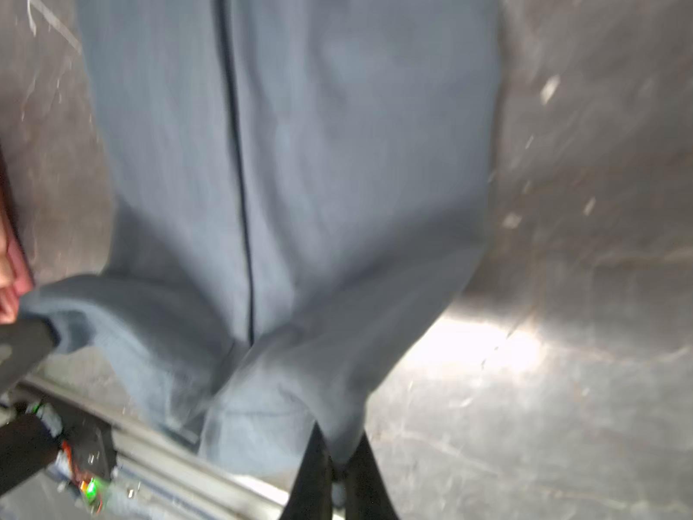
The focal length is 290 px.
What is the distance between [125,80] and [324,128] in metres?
0.14

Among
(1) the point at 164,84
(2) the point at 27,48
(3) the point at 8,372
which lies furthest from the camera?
(2) the point at 27,48

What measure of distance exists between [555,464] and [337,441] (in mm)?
127

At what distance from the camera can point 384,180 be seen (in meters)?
0.13

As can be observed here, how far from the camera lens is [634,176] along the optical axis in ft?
0.36

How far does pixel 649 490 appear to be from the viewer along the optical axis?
0.13 meters

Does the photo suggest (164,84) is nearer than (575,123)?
No

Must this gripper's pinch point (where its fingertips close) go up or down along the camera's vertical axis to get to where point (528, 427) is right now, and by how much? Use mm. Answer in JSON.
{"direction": "down", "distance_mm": 26}

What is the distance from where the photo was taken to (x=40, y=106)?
0.756 feet

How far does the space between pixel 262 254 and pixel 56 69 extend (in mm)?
221

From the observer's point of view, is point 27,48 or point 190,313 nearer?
point 190,313

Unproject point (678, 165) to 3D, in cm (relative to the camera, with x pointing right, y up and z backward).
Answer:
(11.7, 3.1, -10.5)

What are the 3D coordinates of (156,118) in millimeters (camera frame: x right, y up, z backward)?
(-115, 80, -174)

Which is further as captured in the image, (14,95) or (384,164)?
(14,95)

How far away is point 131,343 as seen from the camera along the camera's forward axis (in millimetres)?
159

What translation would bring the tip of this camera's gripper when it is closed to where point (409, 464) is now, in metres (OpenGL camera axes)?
(0.040, -0.061, -0.076)

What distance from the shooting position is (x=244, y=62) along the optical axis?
13.9 centimetres

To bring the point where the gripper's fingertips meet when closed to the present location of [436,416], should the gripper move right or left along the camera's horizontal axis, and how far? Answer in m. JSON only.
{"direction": "right", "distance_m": 0.051}

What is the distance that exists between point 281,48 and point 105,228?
0.20m

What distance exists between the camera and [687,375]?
4.56 inches

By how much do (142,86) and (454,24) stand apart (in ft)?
0.58

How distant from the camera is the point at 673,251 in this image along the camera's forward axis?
0.360 ft

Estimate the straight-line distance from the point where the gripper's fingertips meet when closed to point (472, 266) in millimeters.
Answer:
84

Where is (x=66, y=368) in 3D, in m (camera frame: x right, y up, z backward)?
(-0.303, -0.110, -0.309)

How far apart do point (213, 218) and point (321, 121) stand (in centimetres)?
8.3

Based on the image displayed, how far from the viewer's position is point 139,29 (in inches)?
6.46

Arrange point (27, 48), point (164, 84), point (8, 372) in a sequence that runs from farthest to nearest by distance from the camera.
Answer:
point (27, 48) > point (164, 84) > point (8, 372)
